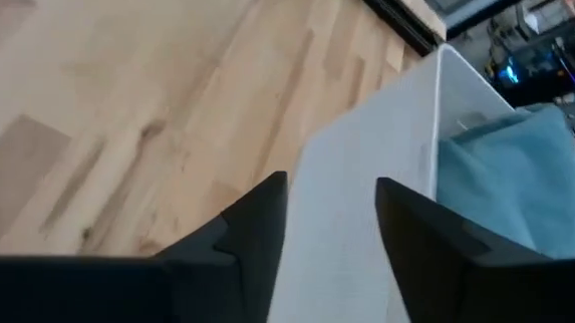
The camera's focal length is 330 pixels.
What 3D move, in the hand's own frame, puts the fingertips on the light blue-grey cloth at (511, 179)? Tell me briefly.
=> Shift 7.7 in right, 3.3 in down and 7.2 in forward.
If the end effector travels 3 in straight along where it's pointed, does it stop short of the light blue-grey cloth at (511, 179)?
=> yes
